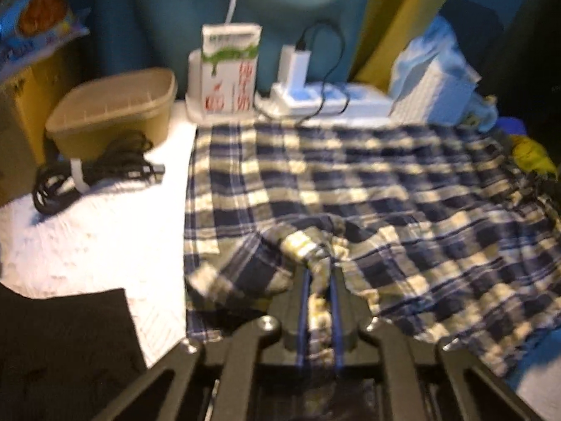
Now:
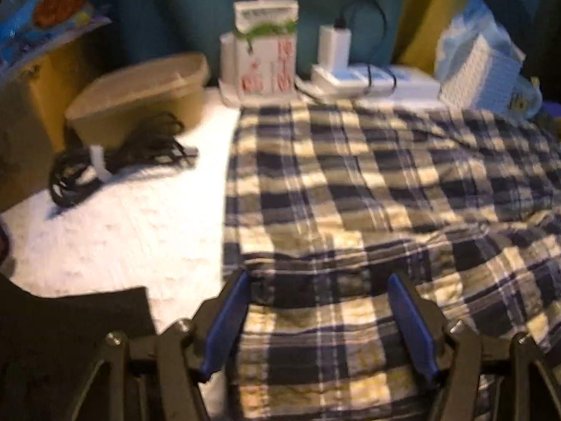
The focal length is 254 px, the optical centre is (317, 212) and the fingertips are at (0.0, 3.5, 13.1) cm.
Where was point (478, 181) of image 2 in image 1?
[406, 200]
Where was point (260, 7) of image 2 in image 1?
[226, 31]
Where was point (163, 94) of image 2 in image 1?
[134, 115]
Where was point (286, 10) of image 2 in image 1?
[249, 36]
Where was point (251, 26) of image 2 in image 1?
[216, 50]
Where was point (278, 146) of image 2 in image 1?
[228, 166]
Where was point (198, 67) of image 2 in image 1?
[166, 86]
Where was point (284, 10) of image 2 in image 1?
[247, 36]
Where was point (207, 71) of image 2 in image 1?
[174, 90]
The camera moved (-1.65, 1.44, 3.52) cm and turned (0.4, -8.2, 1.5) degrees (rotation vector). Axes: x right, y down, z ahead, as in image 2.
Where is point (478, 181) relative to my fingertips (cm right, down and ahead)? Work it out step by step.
Match in image 1: (406, 200)
Lens distortion: too large to triangulate
Depth ≈ 18.3 cm
Right of the camera ≈ 13.7 cm
Down from the camera ≈ -2.6 cm
Offset = (right, down, depth) - fingertips = (13.7, -2.6, 18.3) - (0.0, 3.5, 13.1) = (13.7, -6.1, 5.2) cm
Between the fingers? no
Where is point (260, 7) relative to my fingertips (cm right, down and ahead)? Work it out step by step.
Match in image 1: (226, 31)
Lens distortion: too large to triangulate
Depth ≈ 18.0 cm
Right of the camera ≈ -5.4 cm
Down from the camera ≈ -19.7 cm
Offset = (right, down, depth) - fingertips = (-5.4, -19.7, 18.0) - (0.0, 3.5, 13.1) = (-5.4, -23.2, 4.9) cm
Between the fingers? no
